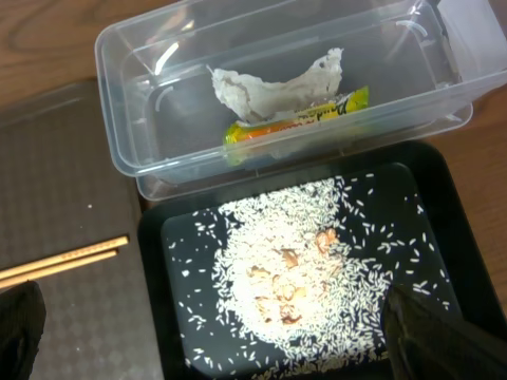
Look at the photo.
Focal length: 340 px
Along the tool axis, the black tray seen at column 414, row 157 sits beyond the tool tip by 22.1 cm.
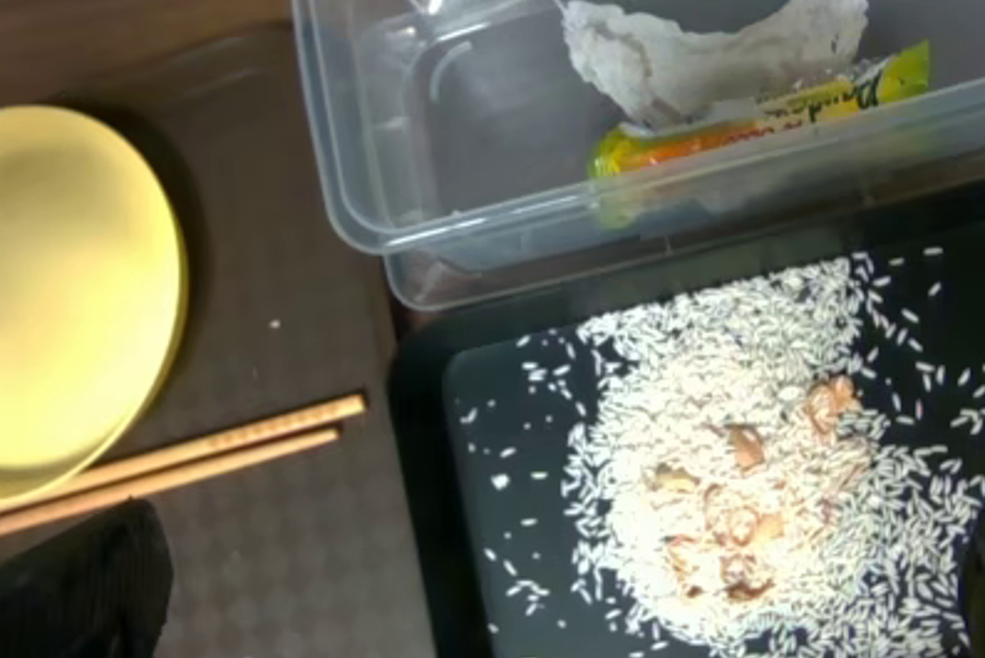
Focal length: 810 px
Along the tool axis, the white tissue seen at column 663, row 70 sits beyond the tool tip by 26.5 cm.
